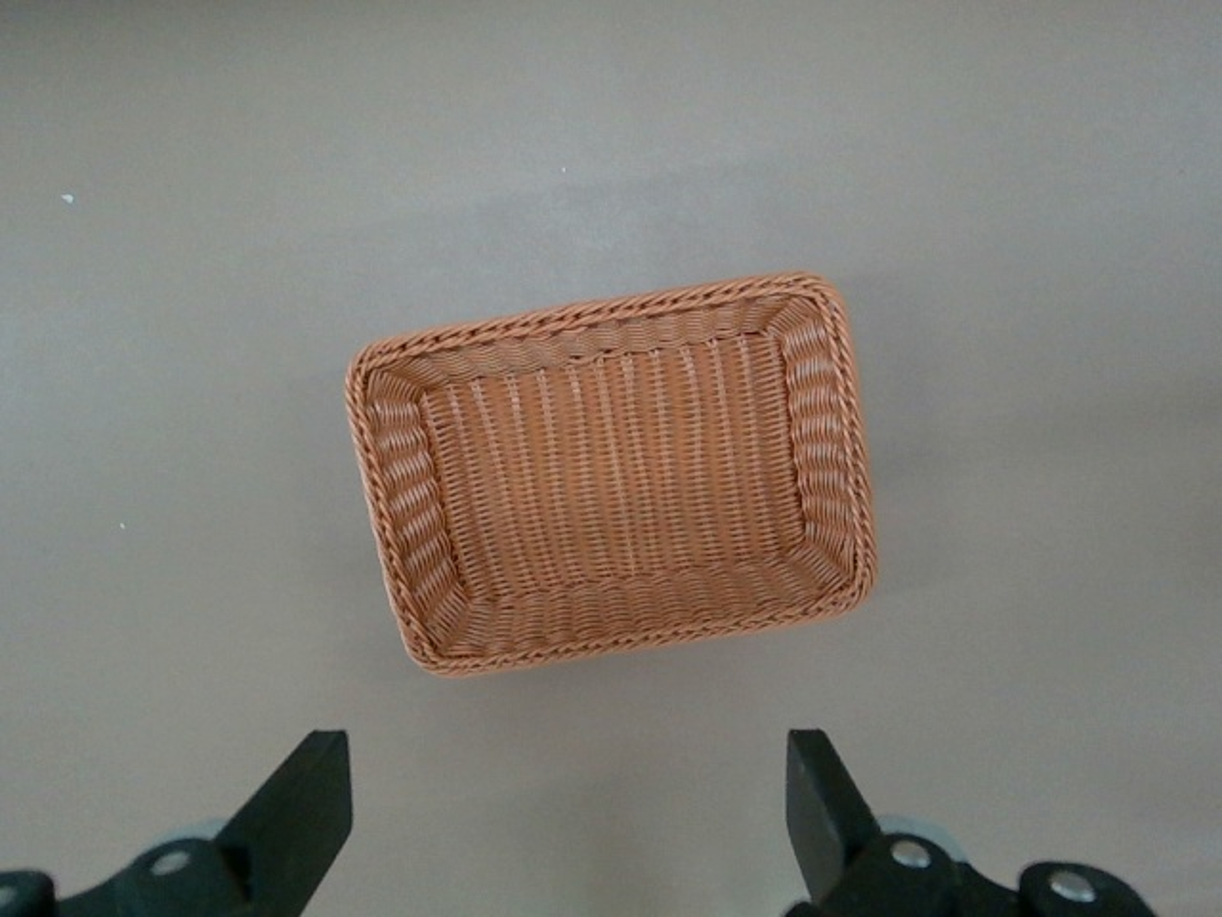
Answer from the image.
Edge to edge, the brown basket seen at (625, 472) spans 240 mm.
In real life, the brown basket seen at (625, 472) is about 339 mm long.
